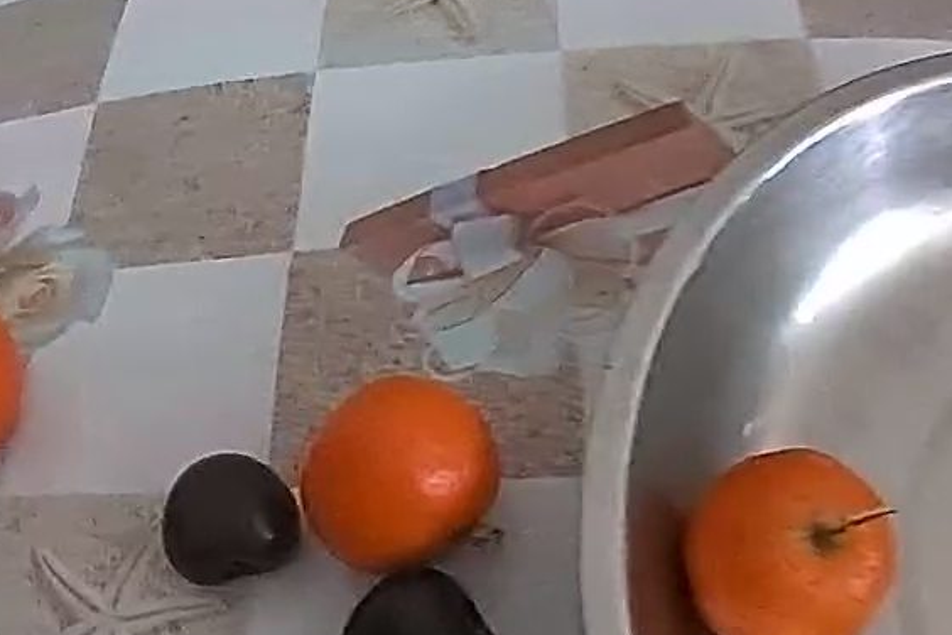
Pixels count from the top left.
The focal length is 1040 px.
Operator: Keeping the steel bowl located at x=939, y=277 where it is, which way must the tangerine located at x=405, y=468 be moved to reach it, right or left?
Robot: right
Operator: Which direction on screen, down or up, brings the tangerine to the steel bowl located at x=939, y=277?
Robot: up
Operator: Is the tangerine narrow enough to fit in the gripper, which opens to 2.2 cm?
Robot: nope
